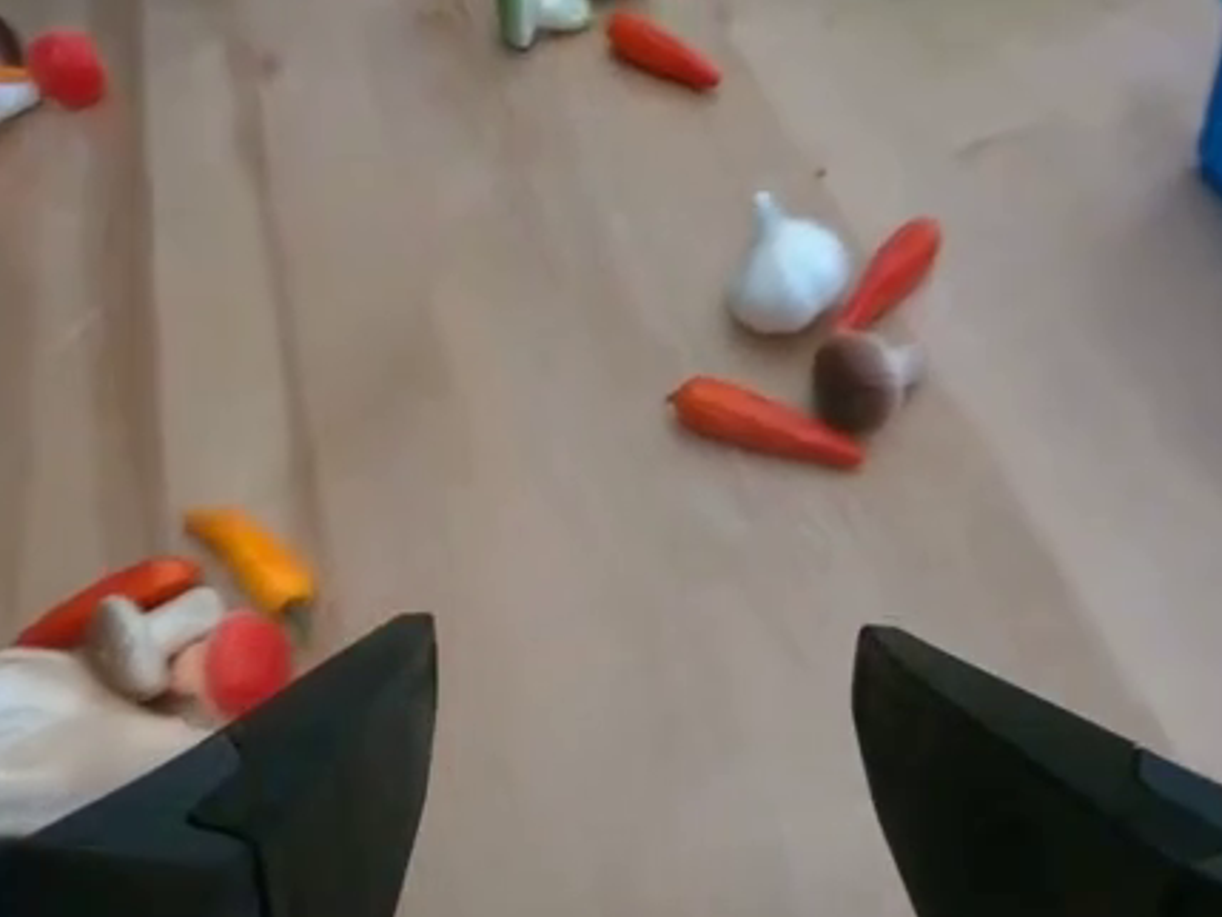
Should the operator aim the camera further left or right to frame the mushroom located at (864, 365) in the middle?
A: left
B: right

B: right

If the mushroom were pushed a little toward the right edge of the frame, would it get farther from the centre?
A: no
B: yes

B: yes

